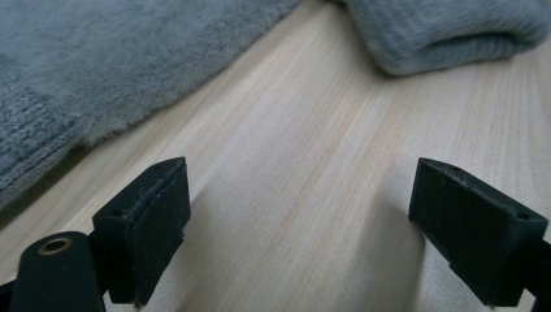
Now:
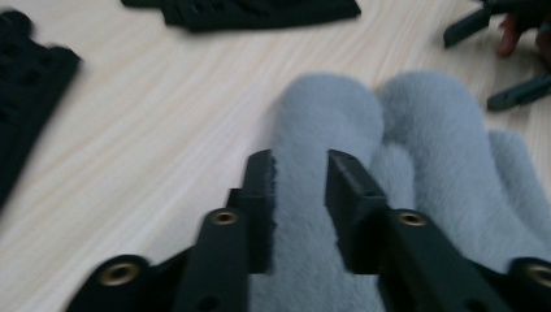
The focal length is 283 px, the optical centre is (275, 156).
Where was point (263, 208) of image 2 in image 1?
on the gripper
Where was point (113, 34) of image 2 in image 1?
out of view
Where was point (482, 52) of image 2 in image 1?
out of view
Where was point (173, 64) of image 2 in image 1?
out of view
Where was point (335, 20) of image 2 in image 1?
out of view
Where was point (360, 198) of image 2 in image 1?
on the gripper
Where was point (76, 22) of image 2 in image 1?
out of view
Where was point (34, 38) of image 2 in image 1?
out of view
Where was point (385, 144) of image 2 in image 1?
out of view
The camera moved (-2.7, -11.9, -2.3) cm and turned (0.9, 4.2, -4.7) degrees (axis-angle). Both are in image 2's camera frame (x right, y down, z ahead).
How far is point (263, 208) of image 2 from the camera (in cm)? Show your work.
Match in image 1: it moves with the camera, so can't triangulate
Estimated depth ~ 7.5 cm
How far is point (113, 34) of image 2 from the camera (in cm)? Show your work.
Match in image 1: out of view, so can't triangulate
Estimated depth ~ 24.3 cm
